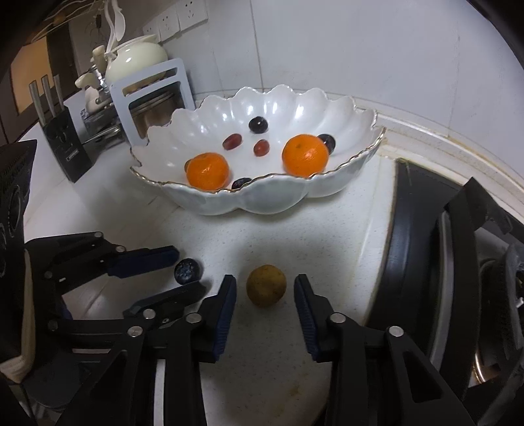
Destination is the brown round fruit at pixel (261, 148). Moving the dull yellow-brown round fruit at pixel (266, 281) there: closer to the camera or farther from the camera?
[A] closer
[B] farther
B
In the displayed image, does the brown round fruit at pixel (261, 148) lie down or up relative to the dull yellow-brown round fruit at pixel (266, 281)?
[A] up
[B] down
A
Given a 0.01 meters finger opening, is the dull yellow-brown round fruit at pixel (266, 281) narrow enough?
[A] No
[B] Yes
A
